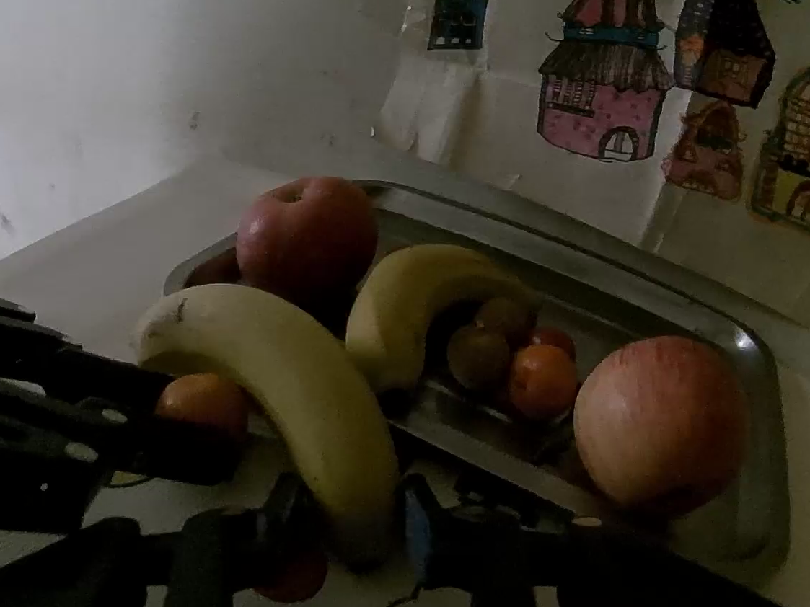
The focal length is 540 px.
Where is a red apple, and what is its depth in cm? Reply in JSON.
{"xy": [306, 238], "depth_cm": 23.7}
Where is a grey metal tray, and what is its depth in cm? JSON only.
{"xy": [599, 300], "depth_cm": 29.9}
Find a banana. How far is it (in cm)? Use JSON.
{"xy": [242, 333], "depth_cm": 17.8}
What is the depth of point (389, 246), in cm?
32.8
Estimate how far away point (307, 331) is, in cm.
17.7
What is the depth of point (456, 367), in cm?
21.9
